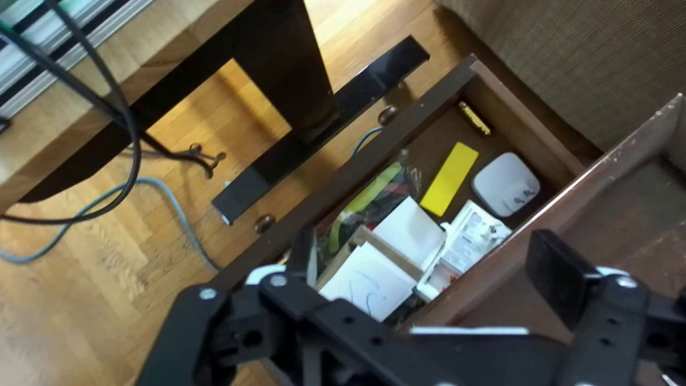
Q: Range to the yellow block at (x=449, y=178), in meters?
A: The depth is 0.444m.
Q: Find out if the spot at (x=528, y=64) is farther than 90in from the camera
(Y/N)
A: N
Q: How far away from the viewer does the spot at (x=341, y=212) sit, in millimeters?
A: 425mm from the camera.
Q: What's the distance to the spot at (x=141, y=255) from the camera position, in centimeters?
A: It's about 104.9cm away.
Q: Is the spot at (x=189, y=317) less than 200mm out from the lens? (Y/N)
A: Y
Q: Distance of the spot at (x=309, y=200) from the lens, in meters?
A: The camera is 0.390m from the spot at (x=309, y=200).
